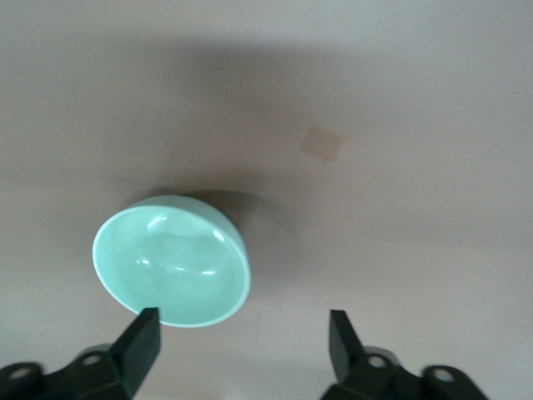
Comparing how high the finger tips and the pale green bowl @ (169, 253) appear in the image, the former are lower.
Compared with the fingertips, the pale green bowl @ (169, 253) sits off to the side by 86 mm left.
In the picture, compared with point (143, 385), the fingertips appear higher.
